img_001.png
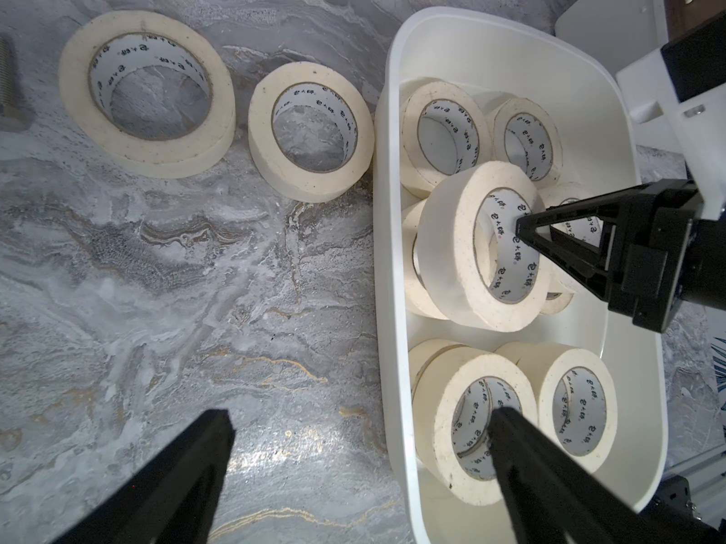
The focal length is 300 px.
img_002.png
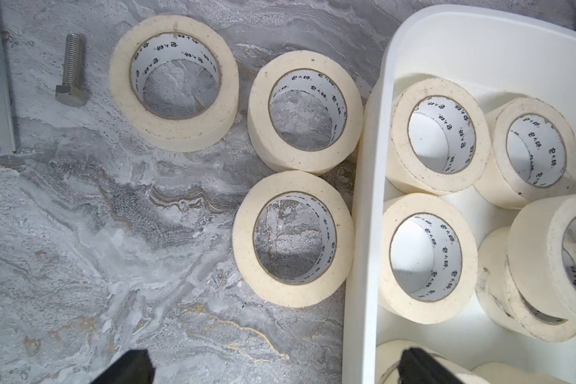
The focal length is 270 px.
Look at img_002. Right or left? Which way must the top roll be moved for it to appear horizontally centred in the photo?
Right.
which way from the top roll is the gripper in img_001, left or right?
Right.
